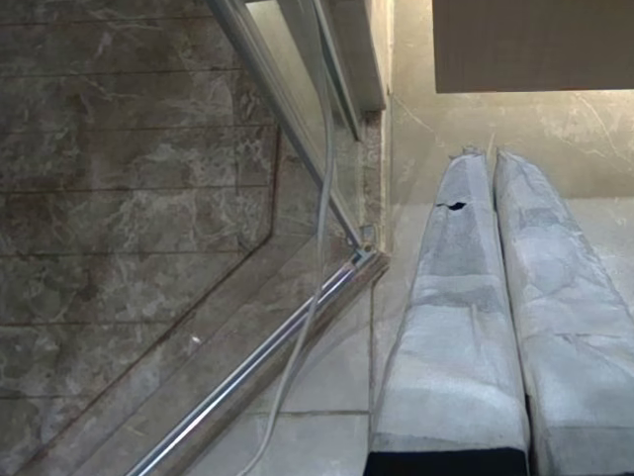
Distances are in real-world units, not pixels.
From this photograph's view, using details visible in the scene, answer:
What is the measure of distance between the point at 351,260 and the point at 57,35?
0.505 meters

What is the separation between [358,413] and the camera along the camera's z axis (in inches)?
27.99

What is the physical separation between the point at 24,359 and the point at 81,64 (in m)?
0.372

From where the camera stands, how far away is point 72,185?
32.59 inches

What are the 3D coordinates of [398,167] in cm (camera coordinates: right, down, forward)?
(10.0, -8.7, 80.2)

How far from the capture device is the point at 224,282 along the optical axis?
761 mm

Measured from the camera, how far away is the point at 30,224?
821 millimetres

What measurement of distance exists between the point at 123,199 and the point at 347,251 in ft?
0.920

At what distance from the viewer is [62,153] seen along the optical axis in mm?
844

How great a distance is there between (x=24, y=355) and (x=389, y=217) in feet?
1.403

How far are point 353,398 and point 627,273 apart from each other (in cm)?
34.9

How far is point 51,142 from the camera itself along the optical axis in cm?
85.1

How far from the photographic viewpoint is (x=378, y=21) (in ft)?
2.187

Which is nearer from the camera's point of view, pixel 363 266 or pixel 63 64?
pixel 363 266

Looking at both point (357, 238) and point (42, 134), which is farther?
point (42, 134)

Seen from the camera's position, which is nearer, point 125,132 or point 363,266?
point 363,266

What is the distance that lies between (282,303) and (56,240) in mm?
279

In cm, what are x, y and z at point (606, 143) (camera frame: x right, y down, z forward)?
(36.1, -11.7, 75.8)

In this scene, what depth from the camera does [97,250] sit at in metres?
0.795

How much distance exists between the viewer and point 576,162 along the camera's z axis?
0.759 metres

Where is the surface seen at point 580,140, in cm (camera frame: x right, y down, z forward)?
(32.9, -12.2, 76.5)
